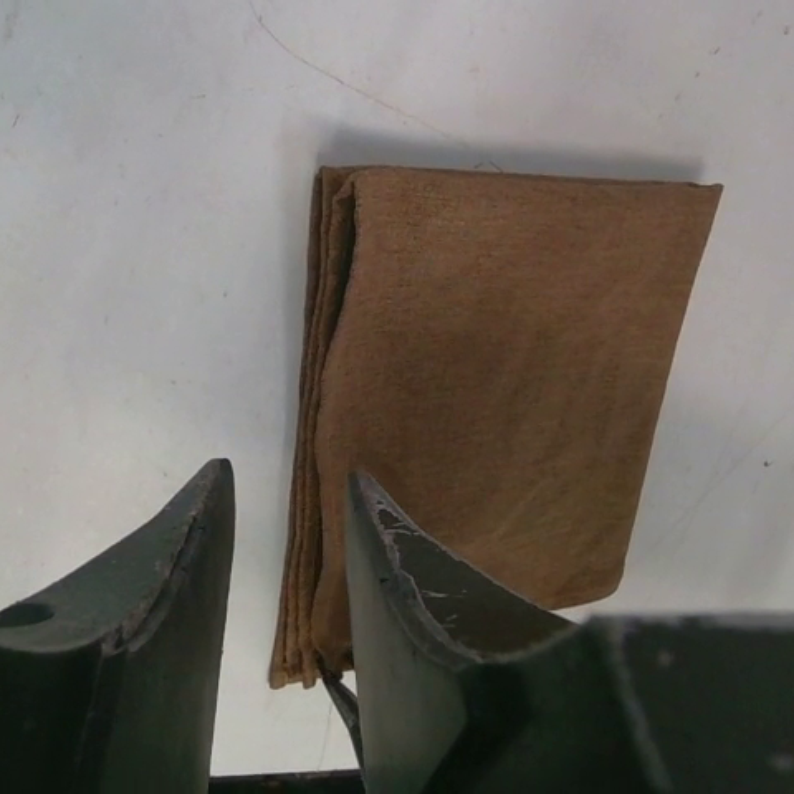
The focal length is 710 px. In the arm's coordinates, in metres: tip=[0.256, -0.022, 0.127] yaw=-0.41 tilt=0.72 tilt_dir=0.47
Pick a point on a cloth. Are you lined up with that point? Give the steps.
Cloth: pixel (500, 282)
Where the gripper would land if lowered vertically: (120, 350)
Gap right in the image: about 0.167 m
Gap up in the image: about 0.009 m
Image right, in the arm's axes = (cos(yaw), sin(yaw)) = (cos(-0.41), sin(-0.41)) = (0.917, -0.399)
Image up, in the arm's axes = (-sin(yaw), cos(yaw)) = (0.399, 0.917)
Move = gap right * image right + gap up * image up = 0.167 * (0.917, -0.399) + 0.009 * (0.399, 0.917) = (0.157, -0.058) m
Goal = tip + move = (0.256, -0.022) + (0.157, -0.058) = (0.413, -0.080) m
Distance to move = sqrt(0.157^2 + (-0.058)^2) = 0.167 m
Lined up (within 0.02 m)? 0.167 >= 0.02, so no
